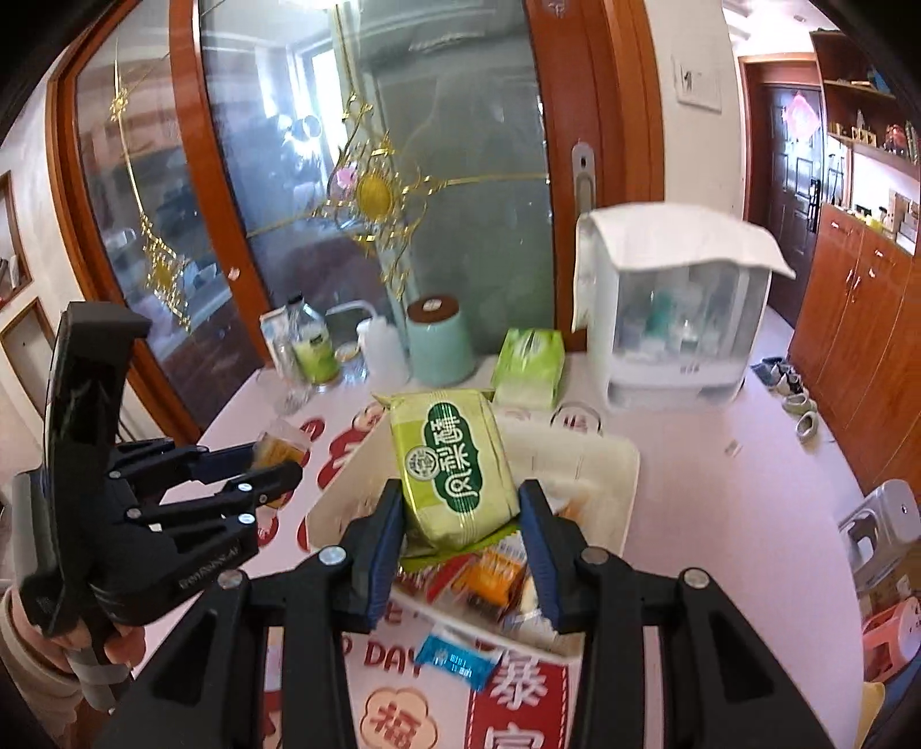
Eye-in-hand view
If a depth image from this camera shows near things brighter, would the green snack pack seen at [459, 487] appear brighter than the blue packet seen at [449, 651]? -> yes
Cropping slivers off the image's upper edge, which object is lost sooner, the green snack pack or the blue packet seen at [449, 651]? -> the green snack pack
